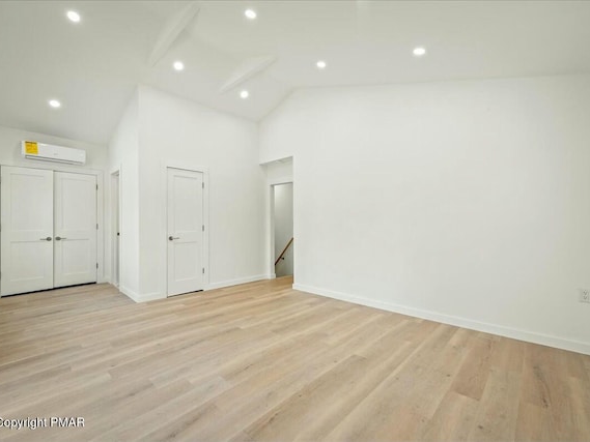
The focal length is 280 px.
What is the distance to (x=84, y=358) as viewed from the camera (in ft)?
7.72

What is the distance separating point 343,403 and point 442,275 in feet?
7.23

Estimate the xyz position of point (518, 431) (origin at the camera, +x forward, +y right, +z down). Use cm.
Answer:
(166, 129, 121)

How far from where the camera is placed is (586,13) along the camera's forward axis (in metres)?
2.11

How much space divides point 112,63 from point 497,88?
4.67 metres

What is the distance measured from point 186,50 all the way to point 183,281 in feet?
11.1

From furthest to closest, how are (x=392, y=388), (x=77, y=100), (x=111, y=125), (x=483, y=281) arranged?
(x=111, y=125)
(x=77, y=100)
(x=483, y=281)
(x=392, y=388)

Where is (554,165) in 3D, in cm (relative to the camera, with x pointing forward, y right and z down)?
(284, 254, -55)

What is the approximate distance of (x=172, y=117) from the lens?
4381mm

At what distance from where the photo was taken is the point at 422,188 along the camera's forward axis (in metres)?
3.58

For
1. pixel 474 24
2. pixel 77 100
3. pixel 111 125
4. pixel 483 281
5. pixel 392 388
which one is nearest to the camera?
pixel 392 388

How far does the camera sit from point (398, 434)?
159cm

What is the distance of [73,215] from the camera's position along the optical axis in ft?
16.3

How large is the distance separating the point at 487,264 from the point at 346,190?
1.97 meters

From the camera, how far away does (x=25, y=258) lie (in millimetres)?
4476

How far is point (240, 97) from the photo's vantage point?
4775 mm

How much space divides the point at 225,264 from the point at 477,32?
460 centimetres

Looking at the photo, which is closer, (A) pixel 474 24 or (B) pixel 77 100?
(A) pixel 474 24

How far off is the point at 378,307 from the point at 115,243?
4895mm

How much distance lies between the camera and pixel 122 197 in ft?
15.0

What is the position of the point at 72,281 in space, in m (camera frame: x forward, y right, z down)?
(4.98, -4.12, 1.11)

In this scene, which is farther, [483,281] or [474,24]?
[483,281]

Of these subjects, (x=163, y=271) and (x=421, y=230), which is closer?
(x=421, y=230)
